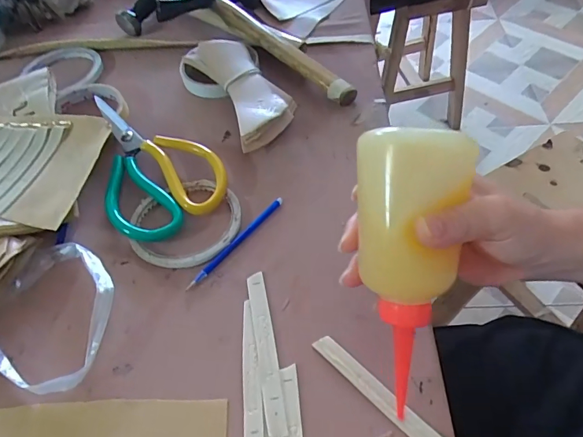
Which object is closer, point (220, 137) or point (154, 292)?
point (154, 292)

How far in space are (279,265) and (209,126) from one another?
182 millimetres

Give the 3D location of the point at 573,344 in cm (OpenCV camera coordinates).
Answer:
(25.6, 11.5, 39.2)

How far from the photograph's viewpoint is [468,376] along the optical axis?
371mm

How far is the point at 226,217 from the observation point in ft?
1.197

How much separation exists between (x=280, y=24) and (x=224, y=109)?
0.150 meters

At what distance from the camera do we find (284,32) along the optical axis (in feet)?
1.640

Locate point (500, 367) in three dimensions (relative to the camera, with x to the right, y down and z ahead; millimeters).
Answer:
(181, 129, 375)

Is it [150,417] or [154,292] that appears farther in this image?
[154,292]

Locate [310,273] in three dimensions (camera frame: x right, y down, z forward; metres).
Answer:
(0.015, 0.043, 0.333)

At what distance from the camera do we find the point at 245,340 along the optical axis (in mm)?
304

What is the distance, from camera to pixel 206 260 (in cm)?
34.1

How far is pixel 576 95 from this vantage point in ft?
4.394

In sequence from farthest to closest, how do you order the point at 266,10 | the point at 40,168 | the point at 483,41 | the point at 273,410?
the point at 483,41 → the point at 266,10 → the point at 40,168 → the point at 273,410

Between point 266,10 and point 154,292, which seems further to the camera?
point 266,10

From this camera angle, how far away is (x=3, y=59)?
526 mm

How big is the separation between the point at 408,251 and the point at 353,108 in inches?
8.97

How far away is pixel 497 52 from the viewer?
4.944 ft

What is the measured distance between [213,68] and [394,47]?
71.2 centimetres

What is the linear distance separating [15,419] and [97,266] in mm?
110

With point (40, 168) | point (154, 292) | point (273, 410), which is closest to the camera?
point (273, 410)

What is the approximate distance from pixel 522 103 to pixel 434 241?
4.419 feet

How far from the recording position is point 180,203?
1.213 feet
